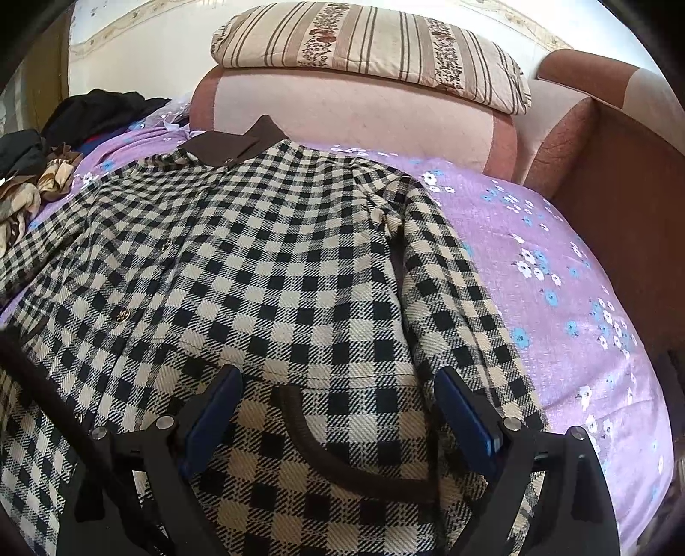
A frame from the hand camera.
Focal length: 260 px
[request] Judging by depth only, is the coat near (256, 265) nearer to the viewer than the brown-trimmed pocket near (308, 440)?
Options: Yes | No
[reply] No
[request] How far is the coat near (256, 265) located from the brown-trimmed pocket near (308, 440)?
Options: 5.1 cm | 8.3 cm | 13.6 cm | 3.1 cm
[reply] 13.6 cm
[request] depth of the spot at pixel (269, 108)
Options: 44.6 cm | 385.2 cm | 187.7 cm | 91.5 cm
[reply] 44.6 cm
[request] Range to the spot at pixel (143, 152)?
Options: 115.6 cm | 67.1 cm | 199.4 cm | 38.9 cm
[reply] 38.9 cm
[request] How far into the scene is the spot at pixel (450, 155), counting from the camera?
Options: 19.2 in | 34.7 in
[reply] 19.2 in
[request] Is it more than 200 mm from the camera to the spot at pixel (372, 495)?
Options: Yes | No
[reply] No
